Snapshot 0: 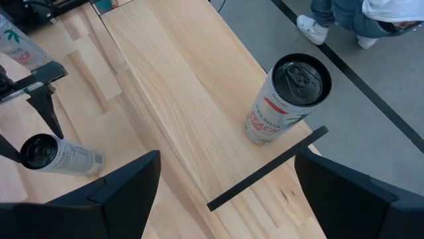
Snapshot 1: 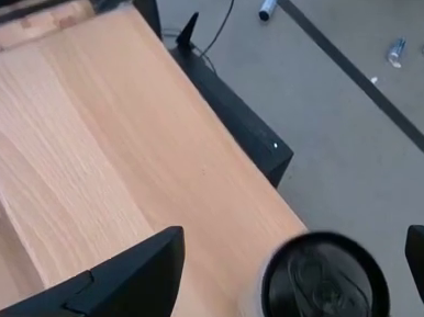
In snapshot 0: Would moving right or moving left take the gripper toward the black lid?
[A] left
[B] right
[A]
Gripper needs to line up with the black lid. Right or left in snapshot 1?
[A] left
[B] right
[B]
